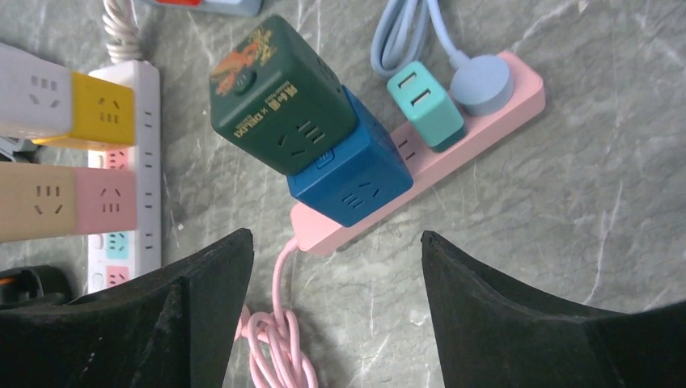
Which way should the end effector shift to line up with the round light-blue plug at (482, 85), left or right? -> right
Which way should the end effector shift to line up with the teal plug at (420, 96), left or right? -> right
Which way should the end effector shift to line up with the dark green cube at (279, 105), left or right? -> left
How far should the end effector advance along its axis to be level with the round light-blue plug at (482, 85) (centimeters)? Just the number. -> 10.7
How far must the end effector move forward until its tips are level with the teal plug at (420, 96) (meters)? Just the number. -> 0.091
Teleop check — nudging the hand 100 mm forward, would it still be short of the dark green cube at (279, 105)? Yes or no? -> no
